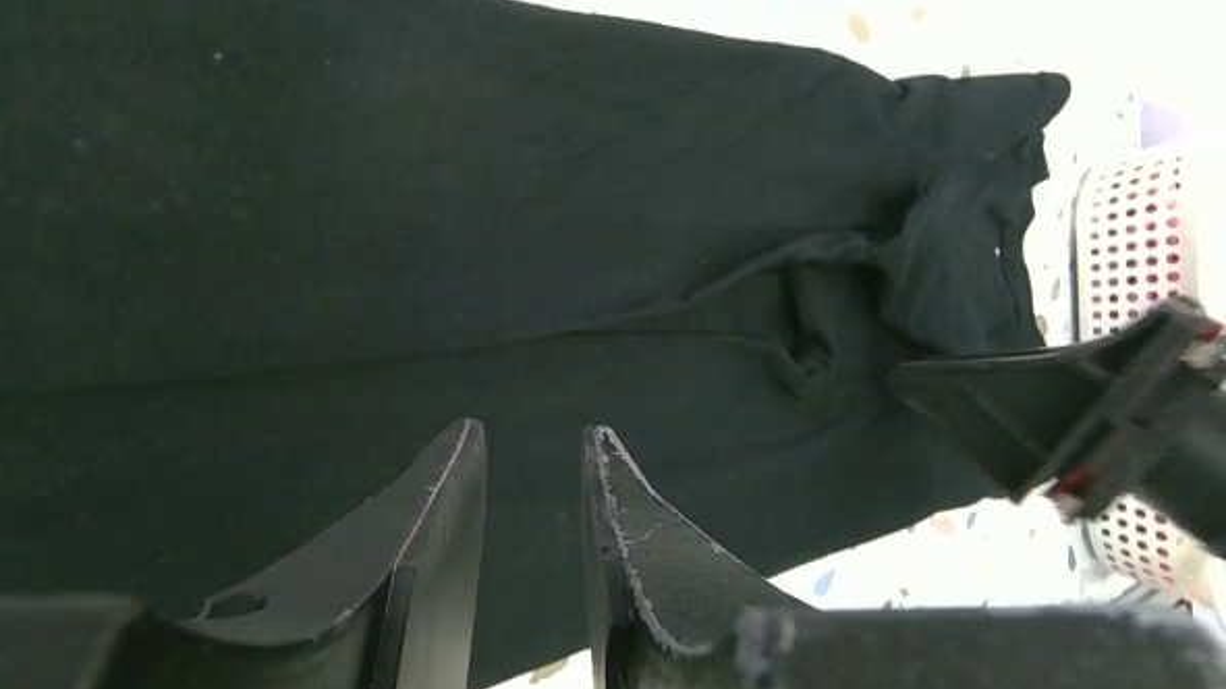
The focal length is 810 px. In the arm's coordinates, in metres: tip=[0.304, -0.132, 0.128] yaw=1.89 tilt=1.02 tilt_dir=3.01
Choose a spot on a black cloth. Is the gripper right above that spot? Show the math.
Black cloth: at (256, 214)
Spot straight below the gripper: (316, 394)
Error right in the image ≈ -0.019 m
Error up in the image ≈ 0.053 m
Image right, in the arm's axes = (cos(yaw), sin(yaw)) = (cos(1.89), sin(1.89)) = (-0.314, 0.949)
Image up, in the arm's axes = (-sin(yaw), cos(yaw)) = (-0.949, -0.314)
Move = error right × image right + error up × image up = -0.019 × (-0.314, 0.949) + 0.053 × (-0.949, -0.314) = (-0.044, -0.035) m
Target = tip + move = (0.304, -0.132) + (-0.044, -0.035) = (0.260, -0.167) m
Length of the move = √((-0.044)² + (-0.035)²) = 0.056 m
Lined up (within 0.02 m)? 0.056 ≥ 0.02, so no
